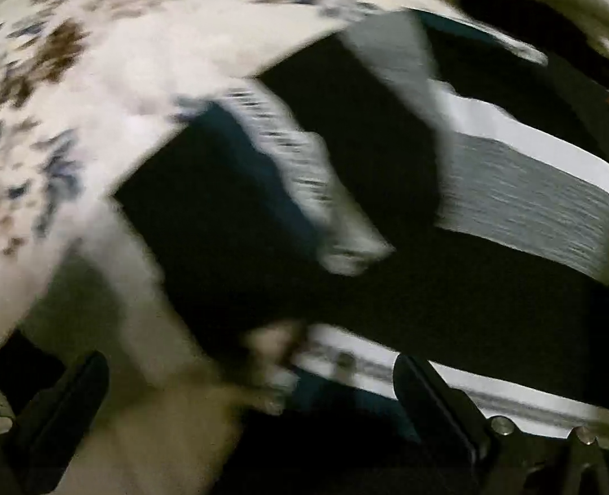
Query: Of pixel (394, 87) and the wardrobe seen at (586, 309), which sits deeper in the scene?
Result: I can't find the wardrobe in this picture.
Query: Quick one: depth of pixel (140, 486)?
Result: 14.7cm.
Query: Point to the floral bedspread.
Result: (66, 105)
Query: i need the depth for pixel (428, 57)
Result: 21.4cm.
